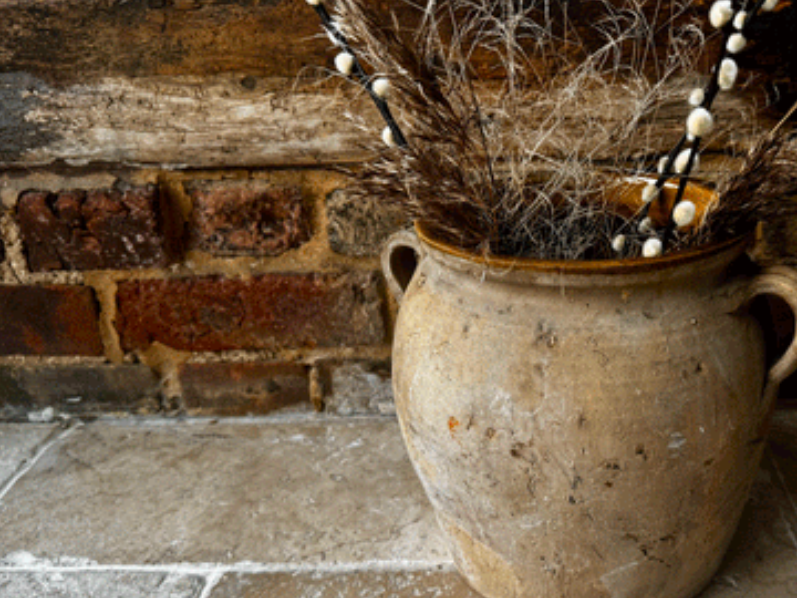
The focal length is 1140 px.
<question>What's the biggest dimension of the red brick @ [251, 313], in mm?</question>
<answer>It's about 239 millimetres long.</answer>
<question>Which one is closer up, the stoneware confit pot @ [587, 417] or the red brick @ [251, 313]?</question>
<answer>The closer one is the stoneware confit pot.</answer>
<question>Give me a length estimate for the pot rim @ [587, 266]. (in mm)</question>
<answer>Roughly 195 millimetres.</answer>
